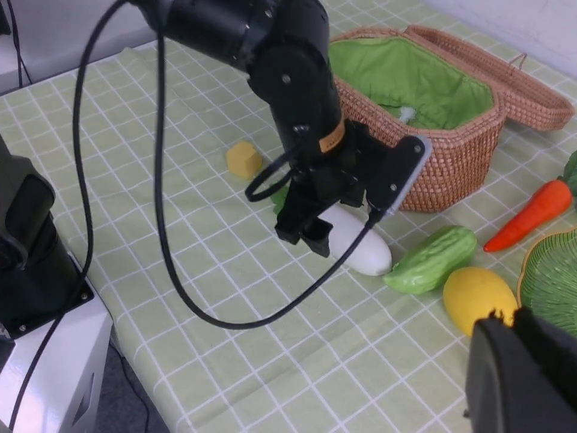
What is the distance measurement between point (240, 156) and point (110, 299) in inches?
10.01

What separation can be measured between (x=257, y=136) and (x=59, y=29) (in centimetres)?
47.0

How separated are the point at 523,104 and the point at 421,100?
0.450 ft

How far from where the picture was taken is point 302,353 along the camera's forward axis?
573 millimetres

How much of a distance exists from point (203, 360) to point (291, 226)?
0.18 m

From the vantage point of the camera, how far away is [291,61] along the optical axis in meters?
0.38

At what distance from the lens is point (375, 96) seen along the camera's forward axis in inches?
31.94

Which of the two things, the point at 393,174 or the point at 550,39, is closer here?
the point at 393,174

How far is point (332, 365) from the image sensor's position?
563mm

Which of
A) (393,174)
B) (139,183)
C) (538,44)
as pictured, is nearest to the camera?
(393,174)

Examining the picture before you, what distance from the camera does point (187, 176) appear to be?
30.42 inches

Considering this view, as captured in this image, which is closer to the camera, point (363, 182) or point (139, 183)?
point (363, 182)

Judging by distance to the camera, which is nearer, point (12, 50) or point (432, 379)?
point (432, 379)

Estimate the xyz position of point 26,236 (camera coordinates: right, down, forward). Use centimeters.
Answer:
(-25.0, 1.9, 52.4)

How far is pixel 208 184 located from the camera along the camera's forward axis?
75.9 cm

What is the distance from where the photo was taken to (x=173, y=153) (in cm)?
80.9

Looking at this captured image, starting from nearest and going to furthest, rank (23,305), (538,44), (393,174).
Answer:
(393,174), (23,305), (538,44)

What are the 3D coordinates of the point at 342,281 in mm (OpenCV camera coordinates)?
(64, 76, 637)

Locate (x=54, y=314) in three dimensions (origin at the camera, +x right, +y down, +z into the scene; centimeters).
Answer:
(-26.1, 10.9, 61.1)

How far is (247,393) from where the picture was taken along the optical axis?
54.6cm

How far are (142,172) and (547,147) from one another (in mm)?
584

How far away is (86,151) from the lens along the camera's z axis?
81.9 centimetres

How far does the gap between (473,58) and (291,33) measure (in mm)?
568
